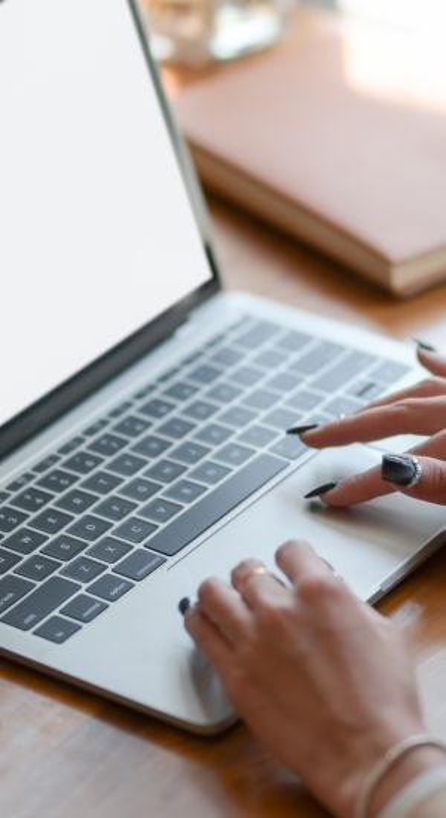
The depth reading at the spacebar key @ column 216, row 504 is 1.3 m.
